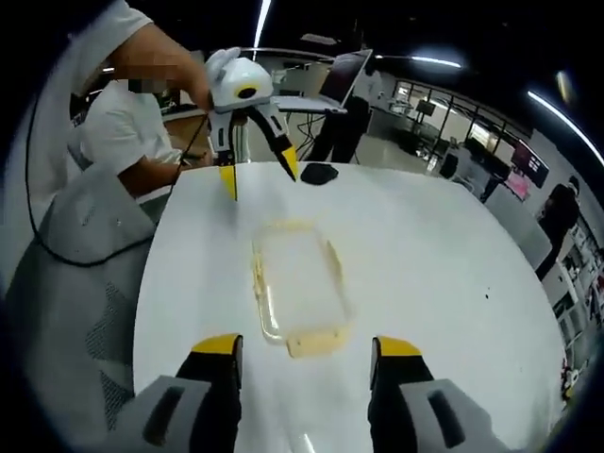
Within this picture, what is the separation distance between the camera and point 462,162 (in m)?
1.720

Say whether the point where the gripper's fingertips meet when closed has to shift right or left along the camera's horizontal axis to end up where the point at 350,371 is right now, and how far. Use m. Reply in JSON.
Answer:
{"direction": "right", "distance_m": 0.040}

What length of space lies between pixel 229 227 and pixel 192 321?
6.29 inches

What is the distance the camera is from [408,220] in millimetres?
395

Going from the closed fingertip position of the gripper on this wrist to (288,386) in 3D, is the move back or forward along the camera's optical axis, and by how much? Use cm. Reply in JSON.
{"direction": "forward", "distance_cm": 3.1}

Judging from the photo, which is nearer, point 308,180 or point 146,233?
point 146,233

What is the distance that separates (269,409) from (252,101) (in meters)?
0.354

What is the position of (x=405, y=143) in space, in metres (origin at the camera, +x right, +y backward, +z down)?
(2.397, -3.835, -2.251)

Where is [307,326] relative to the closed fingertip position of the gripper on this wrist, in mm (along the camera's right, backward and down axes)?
(-7, -83, 42)

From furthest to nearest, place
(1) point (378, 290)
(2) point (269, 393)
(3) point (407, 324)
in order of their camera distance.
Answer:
(1) point (378, 290), (3) point (407, 324), (2) point (269, 393)

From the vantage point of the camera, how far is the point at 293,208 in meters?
0.360

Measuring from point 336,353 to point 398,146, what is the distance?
15.955ft

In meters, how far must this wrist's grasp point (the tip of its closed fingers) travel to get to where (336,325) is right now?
0.102

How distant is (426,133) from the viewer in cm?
343.3

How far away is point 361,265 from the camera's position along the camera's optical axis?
28.6 cm

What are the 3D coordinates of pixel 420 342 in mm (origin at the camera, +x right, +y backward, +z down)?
(155, -204, 135)

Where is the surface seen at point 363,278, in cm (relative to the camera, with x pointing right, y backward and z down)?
(8.6, -26.9, 5.5)

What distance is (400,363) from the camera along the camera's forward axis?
70 mm

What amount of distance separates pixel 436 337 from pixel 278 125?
37.1cm

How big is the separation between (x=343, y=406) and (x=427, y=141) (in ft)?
16.316

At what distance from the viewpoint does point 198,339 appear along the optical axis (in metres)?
0.177

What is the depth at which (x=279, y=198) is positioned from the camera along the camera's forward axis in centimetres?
37.6

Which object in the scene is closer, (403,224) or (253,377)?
(253,377)

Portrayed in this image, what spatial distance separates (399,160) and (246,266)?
3575 millimetres

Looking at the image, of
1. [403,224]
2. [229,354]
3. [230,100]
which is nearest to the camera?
[229,354]

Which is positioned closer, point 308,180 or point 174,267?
point 174,267

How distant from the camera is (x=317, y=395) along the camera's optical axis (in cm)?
15.5
